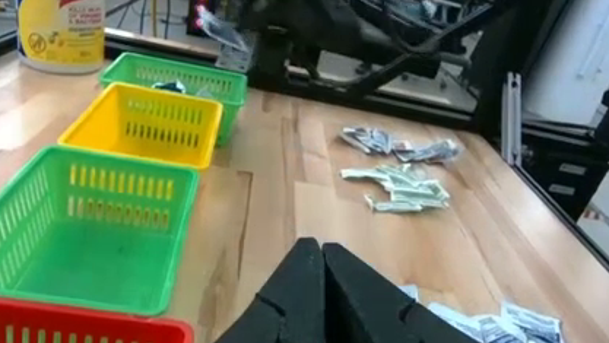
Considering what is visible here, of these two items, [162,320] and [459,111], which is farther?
[459,111]

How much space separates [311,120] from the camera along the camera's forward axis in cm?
68.6

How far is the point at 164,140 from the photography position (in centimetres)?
49.9

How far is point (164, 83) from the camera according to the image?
57.5 cm

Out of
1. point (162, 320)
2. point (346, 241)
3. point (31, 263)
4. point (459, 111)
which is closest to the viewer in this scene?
point (162, 320)

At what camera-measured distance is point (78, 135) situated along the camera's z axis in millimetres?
401

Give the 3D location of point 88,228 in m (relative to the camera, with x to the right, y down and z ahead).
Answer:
(-0.176, 0.046, 0.374)

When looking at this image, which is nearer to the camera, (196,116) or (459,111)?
(196,116)

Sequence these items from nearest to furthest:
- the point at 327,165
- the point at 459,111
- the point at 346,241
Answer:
1. the point at 346,241
2. the point at 327,165
3. the point at 459,111

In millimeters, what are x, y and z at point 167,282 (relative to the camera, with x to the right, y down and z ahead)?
(-79, 64, 267)

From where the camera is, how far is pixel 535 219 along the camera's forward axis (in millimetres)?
581

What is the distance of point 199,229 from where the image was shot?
0.416m

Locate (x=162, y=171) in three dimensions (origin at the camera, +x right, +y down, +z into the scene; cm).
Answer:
(-11.1, 0.0, 36.4)

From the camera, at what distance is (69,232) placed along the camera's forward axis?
364 millimetres

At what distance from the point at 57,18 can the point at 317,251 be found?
0.624 meters

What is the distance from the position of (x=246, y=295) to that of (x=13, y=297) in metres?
0.173

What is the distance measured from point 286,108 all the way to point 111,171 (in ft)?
1.219

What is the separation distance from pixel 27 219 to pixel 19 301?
13.1 cm

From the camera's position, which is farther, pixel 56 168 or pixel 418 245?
pixel 418 245

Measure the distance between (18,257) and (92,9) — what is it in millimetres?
417

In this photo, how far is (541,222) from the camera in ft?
1.896

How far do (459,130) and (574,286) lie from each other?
378mm

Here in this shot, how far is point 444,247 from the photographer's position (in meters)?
0.484
